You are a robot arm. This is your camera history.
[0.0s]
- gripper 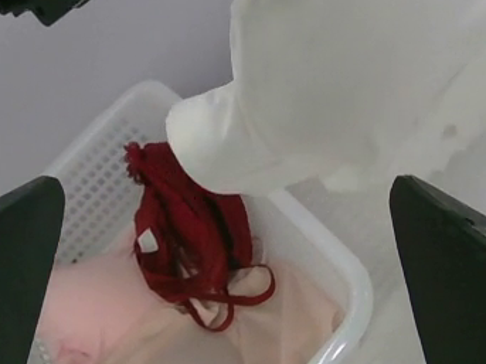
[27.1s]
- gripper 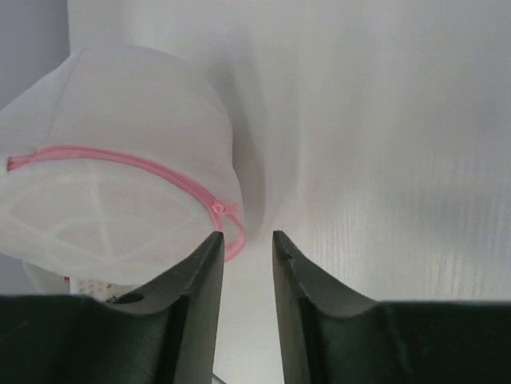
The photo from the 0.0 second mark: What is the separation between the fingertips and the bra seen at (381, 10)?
That's about 3 inches.
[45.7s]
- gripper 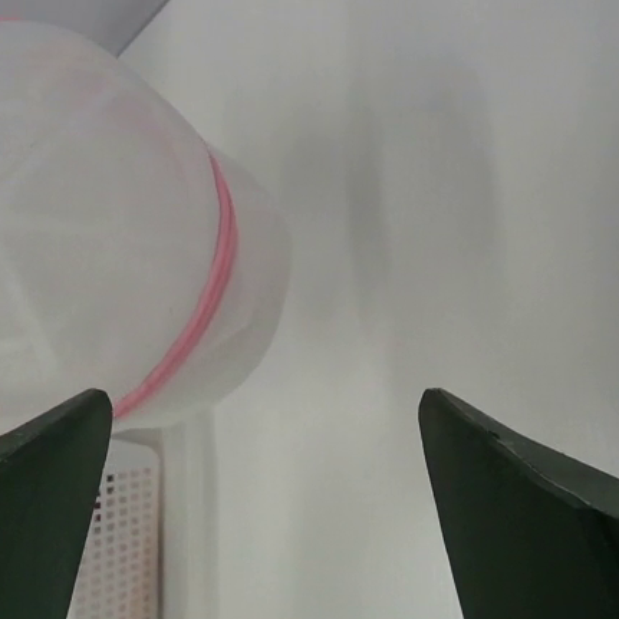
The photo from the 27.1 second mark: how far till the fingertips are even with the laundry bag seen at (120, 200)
Roughly 2 inches.
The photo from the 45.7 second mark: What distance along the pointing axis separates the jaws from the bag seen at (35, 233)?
3 inches in the pointing direction.
